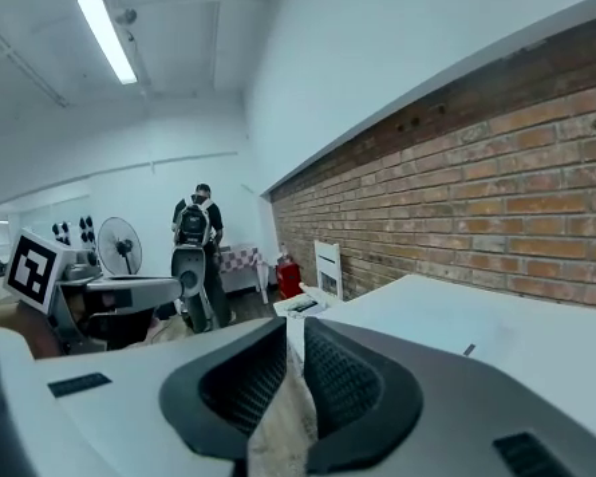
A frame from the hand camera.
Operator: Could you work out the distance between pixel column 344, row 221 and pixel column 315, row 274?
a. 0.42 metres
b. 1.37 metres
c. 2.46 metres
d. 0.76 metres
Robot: d. 0.76 metres
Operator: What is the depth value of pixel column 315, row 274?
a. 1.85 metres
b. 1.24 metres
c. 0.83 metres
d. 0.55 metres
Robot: a. 1.85 metres
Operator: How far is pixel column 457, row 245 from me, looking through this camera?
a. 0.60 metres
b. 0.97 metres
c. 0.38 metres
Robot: a. 0.60 metres
